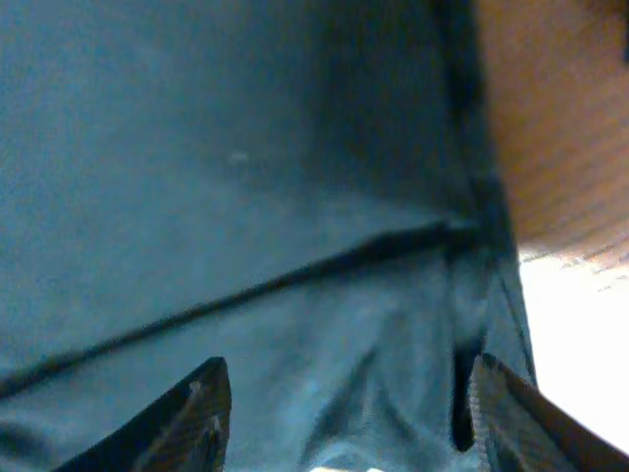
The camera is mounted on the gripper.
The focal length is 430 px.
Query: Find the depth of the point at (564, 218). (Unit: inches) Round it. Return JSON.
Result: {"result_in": 4}
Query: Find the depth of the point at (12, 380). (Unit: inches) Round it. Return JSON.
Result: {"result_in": 9}
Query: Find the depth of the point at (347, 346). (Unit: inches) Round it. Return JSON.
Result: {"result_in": 6}
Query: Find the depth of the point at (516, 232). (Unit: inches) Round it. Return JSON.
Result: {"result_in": 4}
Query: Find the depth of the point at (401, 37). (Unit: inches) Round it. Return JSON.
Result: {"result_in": 4}
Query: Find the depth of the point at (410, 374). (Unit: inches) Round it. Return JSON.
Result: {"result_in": 5}
